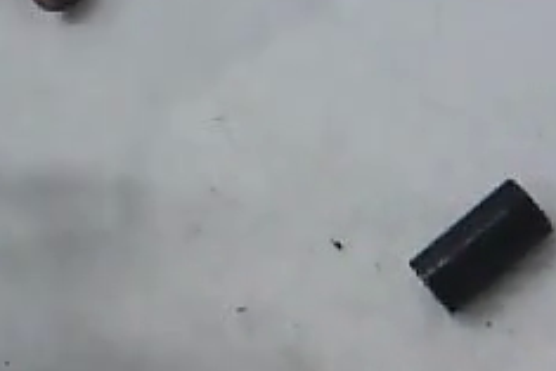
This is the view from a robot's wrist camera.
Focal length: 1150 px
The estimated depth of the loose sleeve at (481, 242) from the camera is 28.0 cm.
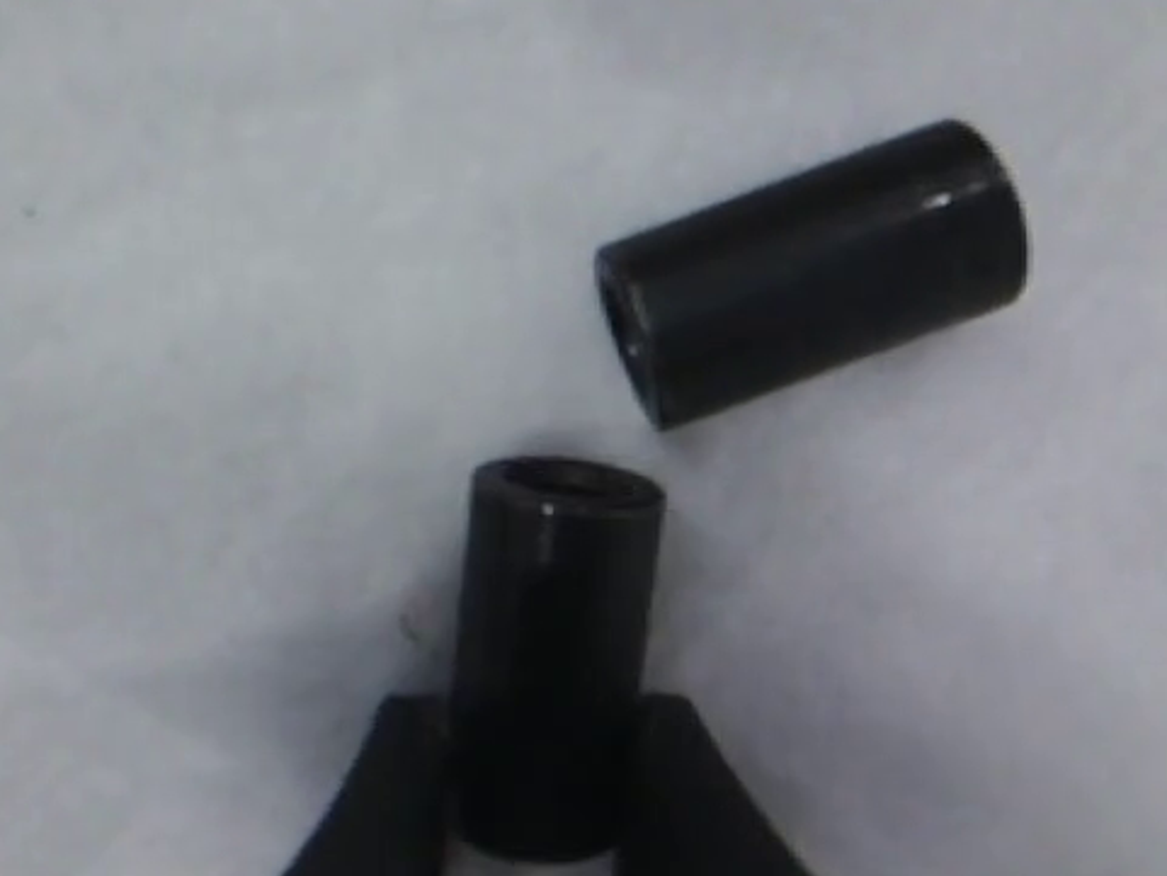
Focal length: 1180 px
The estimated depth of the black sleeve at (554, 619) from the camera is 10.3 cm.
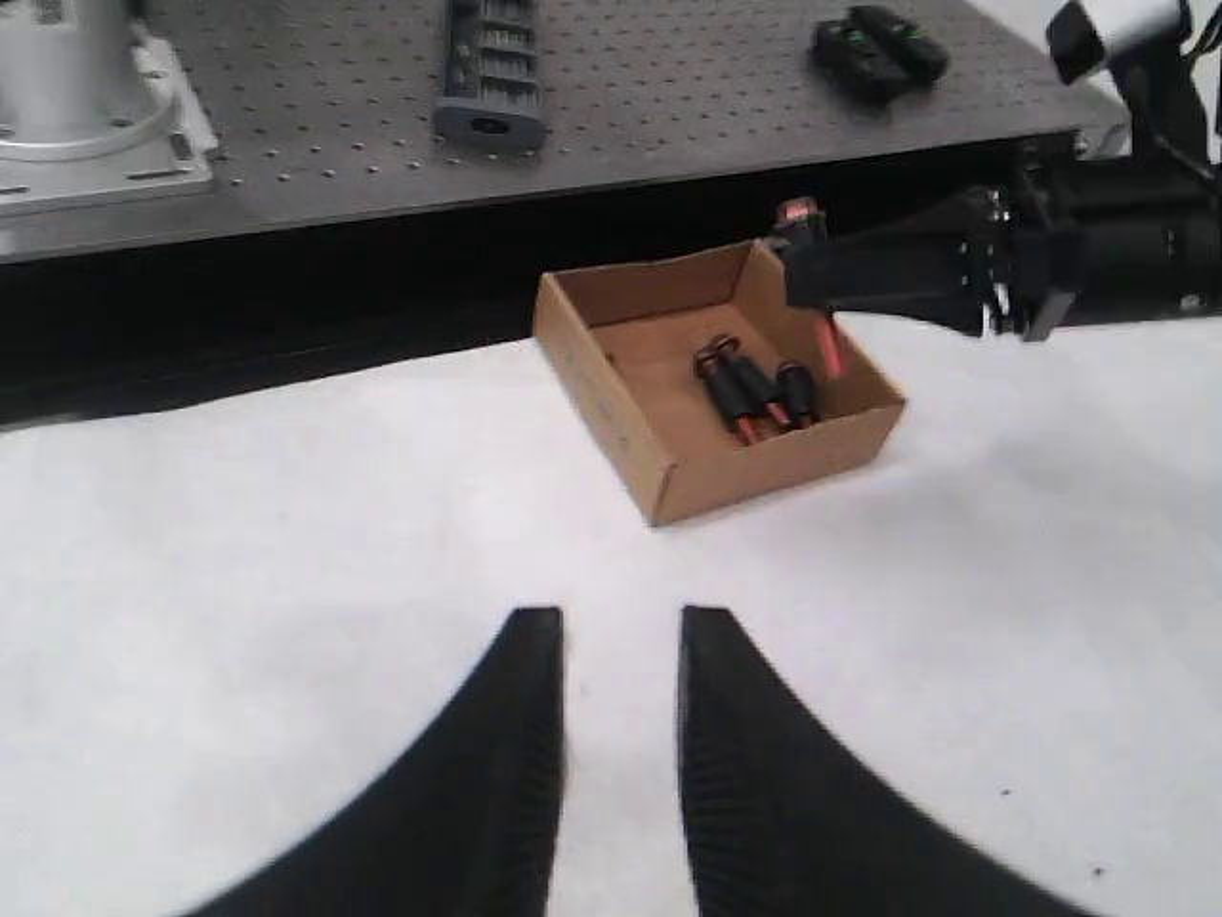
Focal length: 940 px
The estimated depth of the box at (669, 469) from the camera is 44.2 cm.
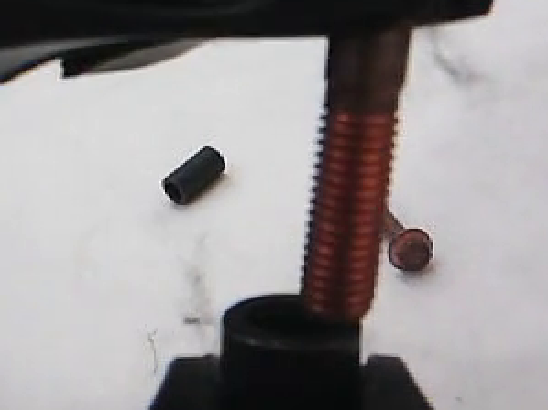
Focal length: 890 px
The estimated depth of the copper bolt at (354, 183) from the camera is 10.6 cm.
